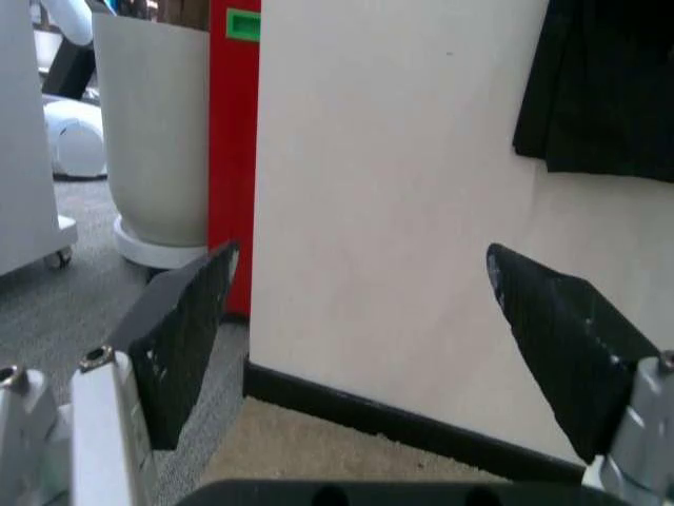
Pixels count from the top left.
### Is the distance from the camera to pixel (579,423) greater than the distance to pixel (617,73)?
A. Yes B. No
B

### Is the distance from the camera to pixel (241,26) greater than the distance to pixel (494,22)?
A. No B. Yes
B

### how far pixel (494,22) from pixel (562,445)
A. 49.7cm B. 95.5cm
A

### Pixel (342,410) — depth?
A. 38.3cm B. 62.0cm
B

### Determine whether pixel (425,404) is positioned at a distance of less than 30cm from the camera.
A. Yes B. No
B

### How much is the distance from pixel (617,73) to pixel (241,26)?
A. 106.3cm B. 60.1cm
B

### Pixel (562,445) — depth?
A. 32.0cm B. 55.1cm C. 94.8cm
B

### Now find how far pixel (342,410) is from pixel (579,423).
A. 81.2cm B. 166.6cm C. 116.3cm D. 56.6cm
D

